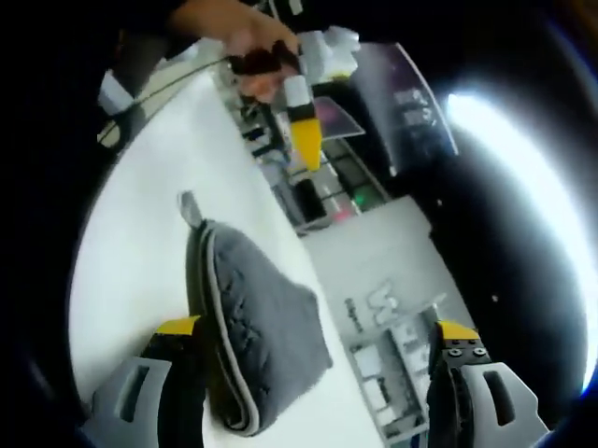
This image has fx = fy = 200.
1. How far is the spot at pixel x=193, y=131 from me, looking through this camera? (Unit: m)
Close to 0.208 m.
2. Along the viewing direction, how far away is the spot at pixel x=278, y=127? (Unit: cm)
It's about 50.4 cm away.
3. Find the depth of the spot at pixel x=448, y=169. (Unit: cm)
Roughly 245.0 cm.
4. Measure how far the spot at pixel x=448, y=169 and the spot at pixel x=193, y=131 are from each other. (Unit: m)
The distance is about 3.322 m.
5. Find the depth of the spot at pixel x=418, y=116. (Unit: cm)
Somewhere near 59.2 cm.
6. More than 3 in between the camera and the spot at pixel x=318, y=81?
Yes.
